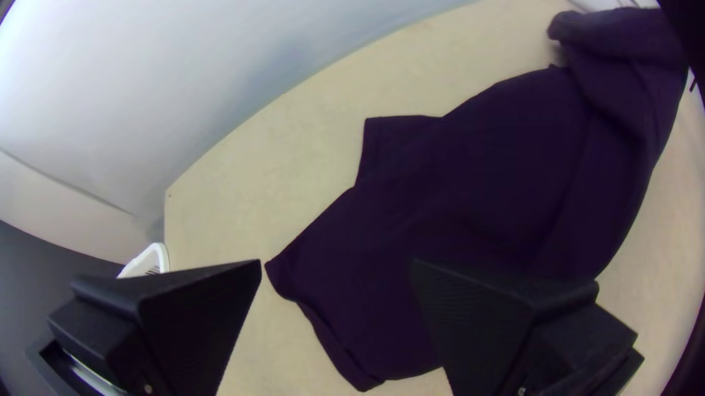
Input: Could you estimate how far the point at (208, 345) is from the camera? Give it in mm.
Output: The camera sees the point at (208, 345) at a depth of 61 millimetres.
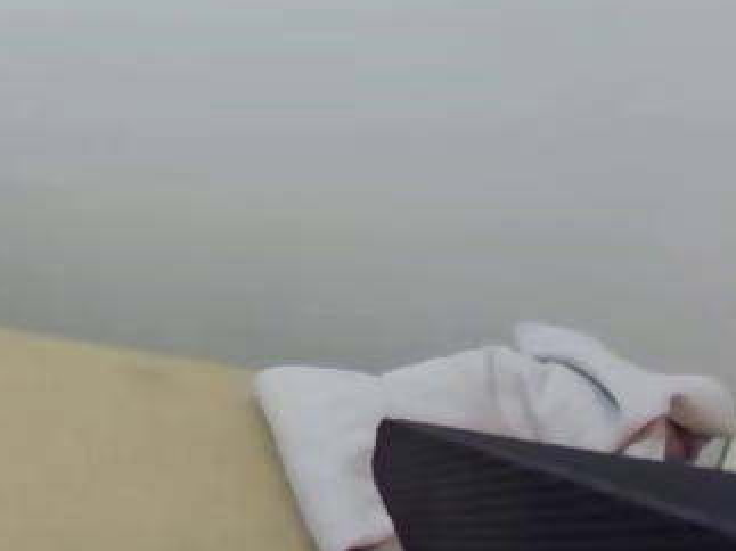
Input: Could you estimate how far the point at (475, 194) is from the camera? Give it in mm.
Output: The camera sees the point at (475, 194) at a depth of 689 millimetres.
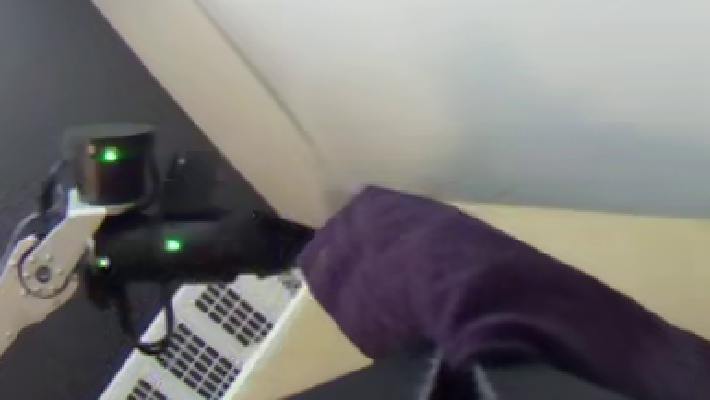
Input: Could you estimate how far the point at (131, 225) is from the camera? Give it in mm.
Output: The camera sees the point at (131, 225) at a depth of 469 millimetres.
